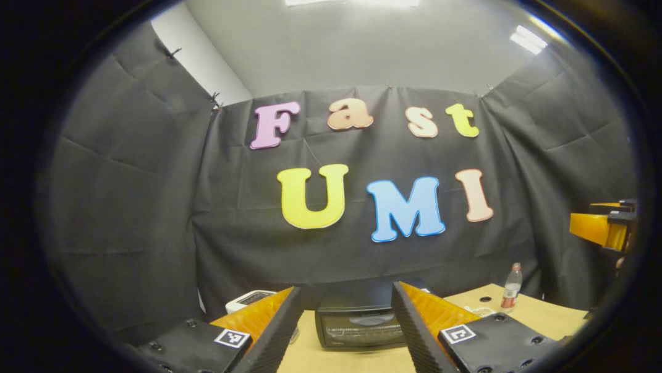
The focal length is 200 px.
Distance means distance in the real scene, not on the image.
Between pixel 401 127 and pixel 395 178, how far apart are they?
1.314 ft

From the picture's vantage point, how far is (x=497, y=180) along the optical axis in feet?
2.822

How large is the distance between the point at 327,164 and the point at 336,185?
139 mm

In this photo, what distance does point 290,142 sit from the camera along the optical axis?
111.8cm

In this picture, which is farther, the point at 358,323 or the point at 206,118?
the point at 206,118

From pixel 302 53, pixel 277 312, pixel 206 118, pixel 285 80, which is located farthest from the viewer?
pixel 285 80

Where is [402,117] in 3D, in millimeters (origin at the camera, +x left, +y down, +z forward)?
(-448, -500, 1129)

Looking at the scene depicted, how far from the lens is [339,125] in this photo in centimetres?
113.2

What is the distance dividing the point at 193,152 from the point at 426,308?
1331mm

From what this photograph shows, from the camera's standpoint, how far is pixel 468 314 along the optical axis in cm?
6.8

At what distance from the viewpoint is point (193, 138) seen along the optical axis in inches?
40.09

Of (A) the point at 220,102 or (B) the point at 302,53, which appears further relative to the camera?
(B) the point at 302,53

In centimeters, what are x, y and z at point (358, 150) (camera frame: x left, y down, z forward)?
(-14.5, -22.1, 104.4)

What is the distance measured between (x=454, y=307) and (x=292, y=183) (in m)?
0.956

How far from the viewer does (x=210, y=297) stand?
31.76 inches

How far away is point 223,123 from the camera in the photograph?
4.035 feet

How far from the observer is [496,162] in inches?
35.84

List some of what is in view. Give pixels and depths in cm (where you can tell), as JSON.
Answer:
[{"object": "small bottle", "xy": [508, 287]}, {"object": "white toaster", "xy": [247, 297], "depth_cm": 59.3}, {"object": "black cloth wall", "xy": [130, 218]}, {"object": "black electric oven", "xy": [358, 325], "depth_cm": 41.2}]
